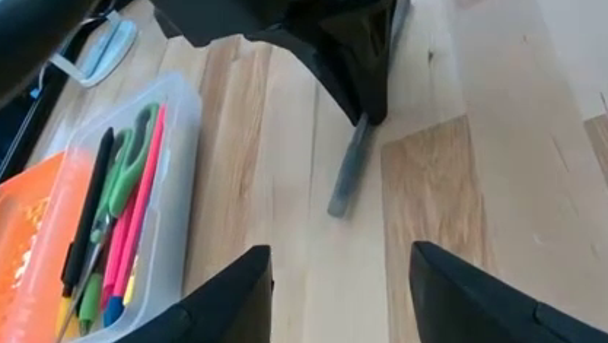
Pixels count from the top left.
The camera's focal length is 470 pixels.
From where this photo was taken, how far away is the point at (x=98, y=82) in inches? Number only. 23.2
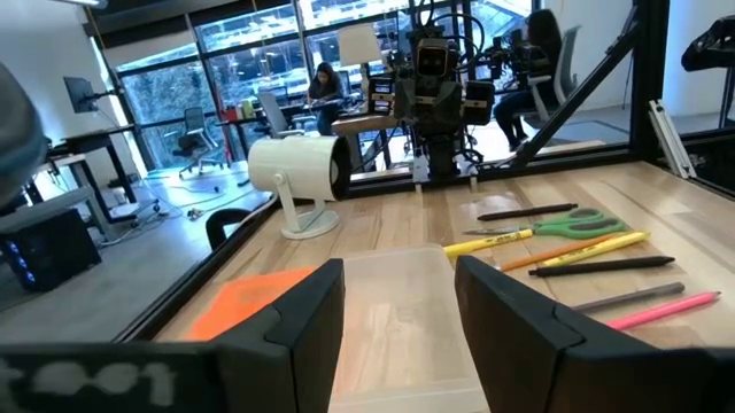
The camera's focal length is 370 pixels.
From where this photo was taken, how far away is the point at (x=558, y=322) in inches? Number only. 2.6
